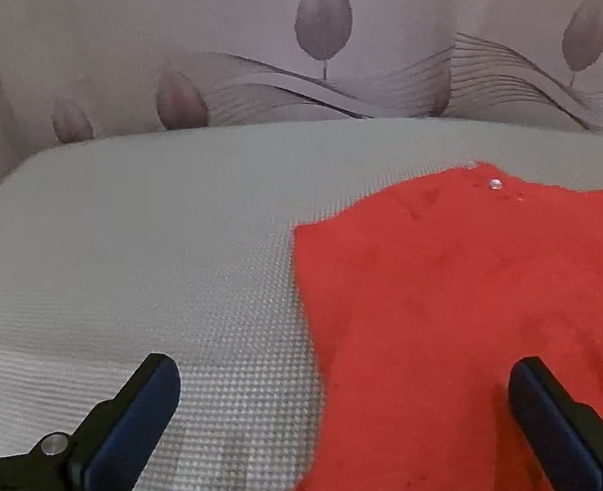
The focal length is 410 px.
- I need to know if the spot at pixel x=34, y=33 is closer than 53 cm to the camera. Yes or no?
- yes
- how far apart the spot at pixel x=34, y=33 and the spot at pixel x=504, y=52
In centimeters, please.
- 45.2 cm
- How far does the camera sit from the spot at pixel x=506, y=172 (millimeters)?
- 256 mm
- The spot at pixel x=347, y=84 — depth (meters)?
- 0.353 m
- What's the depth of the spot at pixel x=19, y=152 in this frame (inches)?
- 16.3 in
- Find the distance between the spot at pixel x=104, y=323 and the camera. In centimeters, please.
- 19.4 cm
